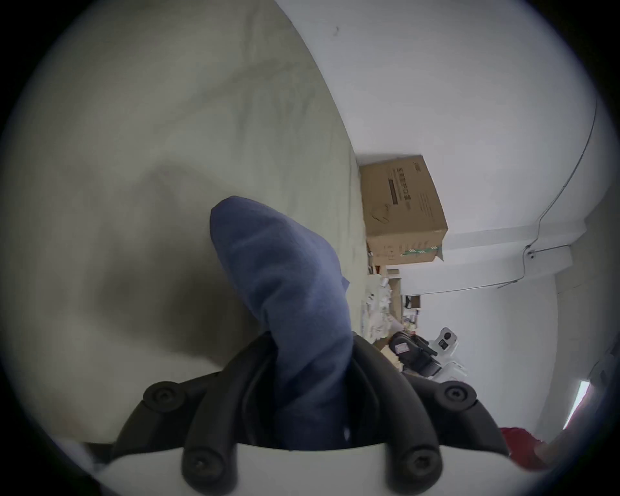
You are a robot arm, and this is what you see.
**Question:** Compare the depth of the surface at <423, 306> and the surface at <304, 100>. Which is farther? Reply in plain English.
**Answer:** The more distant is the surface at <423, 306>.

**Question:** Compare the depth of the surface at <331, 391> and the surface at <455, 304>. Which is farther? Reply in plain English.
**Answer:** The more distant is the surface at <455, 304>.

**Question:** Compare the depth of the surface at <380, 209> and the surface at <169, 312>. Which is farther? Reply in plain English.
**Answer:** The more distant is the surface at <380, 209>.

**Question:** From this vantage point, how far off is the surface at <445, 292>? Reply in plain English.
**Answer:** I'd estimate 102.0 inches.

